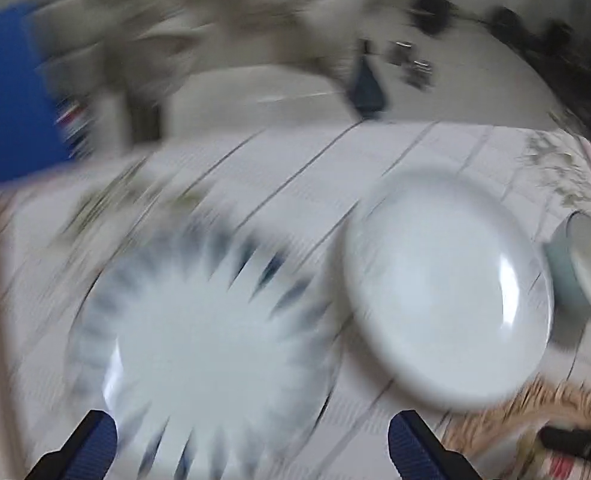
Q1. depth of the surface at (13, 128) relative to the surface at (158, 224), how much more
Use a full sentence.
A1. The surface at (13, 128) is farther from the camera than the surface at (158, 224) by 9.0 inches.

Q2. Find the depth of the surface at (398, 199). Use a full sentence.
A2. The range from the camera to the surface at (398, 199) is 13.6 inches.

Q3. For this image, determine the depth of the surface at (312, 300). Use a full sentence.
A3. The distance between the lens and the surface at (312, 300) is 11.3 inches.

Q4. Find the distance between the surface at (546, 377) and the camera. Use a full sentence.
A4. The z-distance from the camera to the surface at (546, 377) is 11.5 inches.

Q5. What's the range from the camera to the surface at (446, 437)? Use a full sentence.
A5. The surface at (446, 437) lies at roughly 10.0 inches from the camera.

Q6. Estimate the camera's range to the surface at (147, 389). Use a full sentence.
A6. From the lens, the surface at (147, 389) is about 9.4 inches away.

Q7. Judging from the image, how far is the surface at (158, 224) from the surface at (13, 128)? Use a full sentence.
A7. The surface at (158, 224) and the surface at (13, 128) sit about 20.3 inches from each other.

